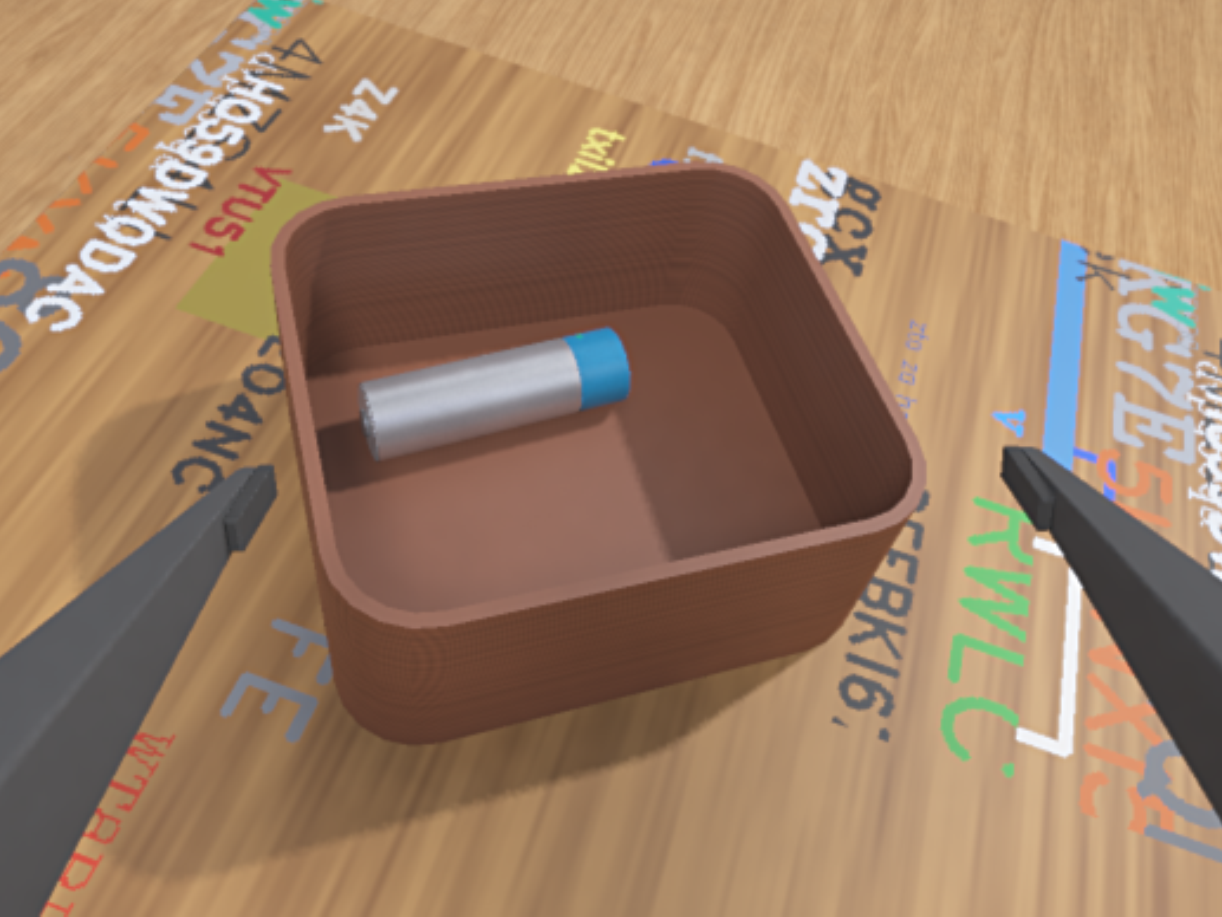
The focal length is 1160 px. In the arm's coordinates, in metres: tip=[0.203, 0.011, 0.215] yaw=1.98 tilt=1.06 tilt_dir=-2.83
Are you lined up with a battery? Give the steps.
Battery: at (492, 393)
Going straight down, the gripper lands at: (542, 820)
Offset right in the picture: about -0.018 m
Offset up in the picture: about 0.100 m
Picture right, in the arm's axes = (cos(yaw), sin(yaw)) = (cos(1.98), sin(1.98)) = (-0.398, 0.917)
Picture up, in the arm's axes = (-sin(yaw), cos(yaw)) = (-0.917, -0.398)
Move = offset right * picture right + offset up * picture up = -0.018 * (-0.398, 0.917) + 0.100 * (-0.917, -0.398) = (-0.085, -0.056) m
Goal = tip + move = (0.203, 0.011) + (-0.085, -0.056) = (0.118, -0.045) m
Length of the move = sqrt((-0.085)^2 + (-0.056)^2) = 0.102 m
Lined up (within 0.02 m)? 0.102 >= 0.02, so no
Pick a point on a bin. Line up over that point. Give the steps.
Bin: at (589, 488)
Going straight down, the gripper lands at: (542, 820)
Offset right in the picture: about 0.010 m
Offset up in the picture: about 0.086 m
Picture right, in the arm's axes = (cos(yaw), sin(yaw)) = (cos(1.98), sin(1.98)) = (-0.398, 0.917)
Picture up, in the arm's axes = (-sin(yaw), cos(yaw)) = (-0.917, -0.398)
Move = offset right * picture right + offset up * picture up = 0.010 * (-0.398, 0.917) + 0.086 * (-0.917, -0.398) = (-0.083, -0.025) m
Goal = tip + move = (0.203, 0.011) + (-0.083, -0.025) = (0.120, -0.014) m
Length of the move = sqrt((-0.083)^2 + (-0.025)^2) = 0.087 m
Already lined up (within 0.02 m)? 0.087 >= 0.02, so no
